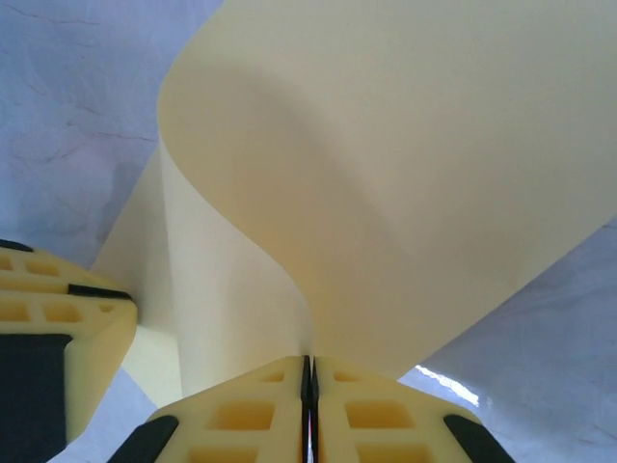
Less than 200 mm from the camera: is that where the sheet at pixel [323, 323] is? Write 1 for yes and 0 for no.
1
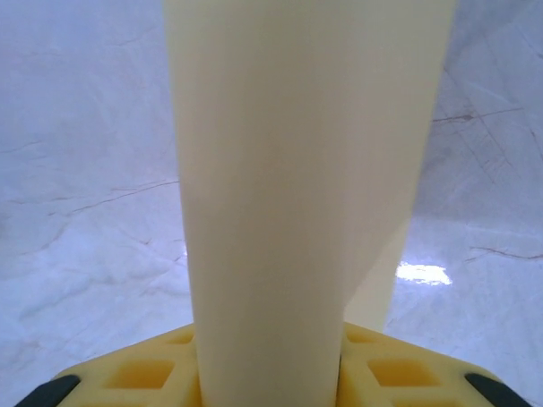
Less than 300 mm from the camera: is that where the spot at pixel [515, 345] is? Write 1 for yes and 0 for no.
1
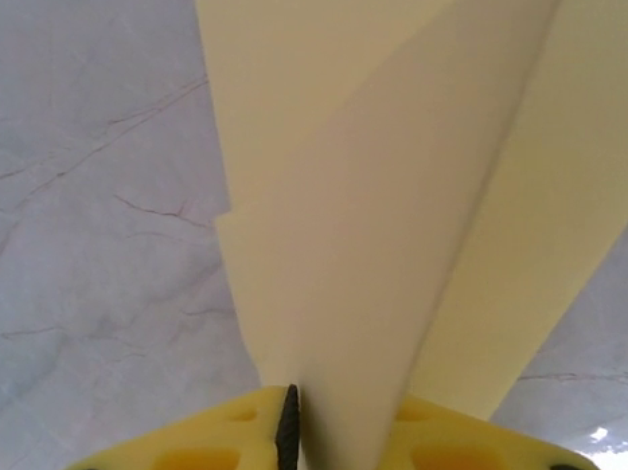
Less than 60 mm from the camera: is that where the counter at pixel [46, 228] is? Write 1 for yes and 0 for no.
0
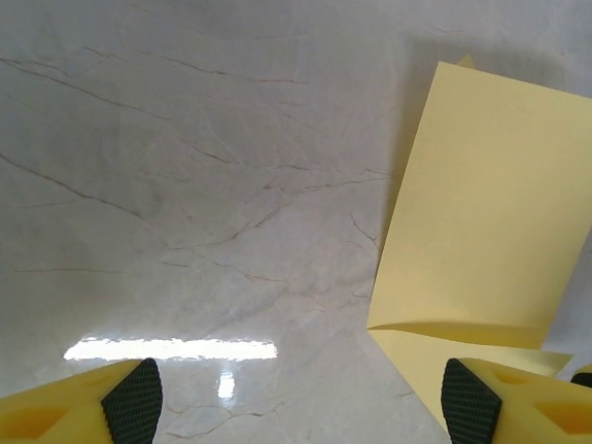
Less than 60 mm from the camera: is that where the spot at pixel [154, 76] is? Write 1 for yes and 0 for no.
0
